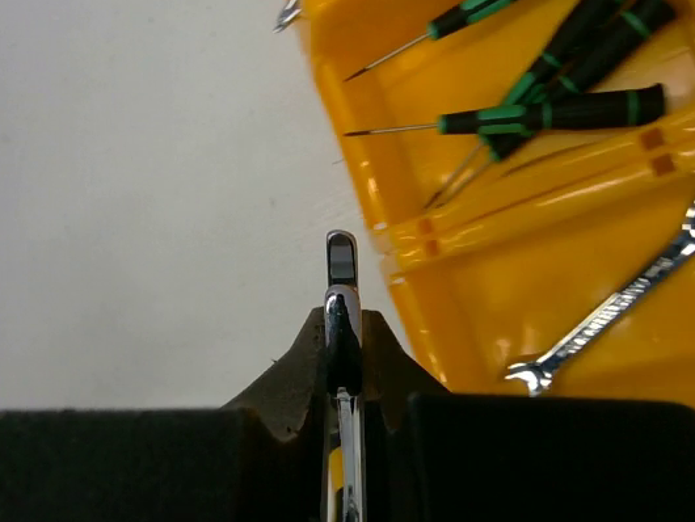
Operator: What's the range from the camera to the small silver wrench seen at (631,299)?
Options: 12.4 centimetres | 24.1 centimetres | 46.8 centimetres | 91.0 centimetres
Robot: 24.1 centimetres
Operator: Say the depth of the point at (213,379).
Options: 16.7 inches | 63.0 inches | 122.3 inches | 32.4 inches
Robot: 16.7 inches
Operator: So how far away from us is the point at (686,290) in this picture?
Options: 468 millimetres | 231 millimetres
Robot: 231 millimetres
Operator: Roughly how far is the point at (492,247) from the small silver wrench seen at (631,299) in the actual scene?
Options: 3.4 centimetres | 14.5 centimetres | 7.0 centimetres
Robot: 7.0 centimetres
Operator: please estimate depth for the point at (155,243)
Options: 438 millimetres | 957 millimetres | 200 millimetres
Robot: 438 millimetres
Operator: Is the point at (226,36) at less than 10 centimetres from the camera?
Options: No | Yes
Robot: No
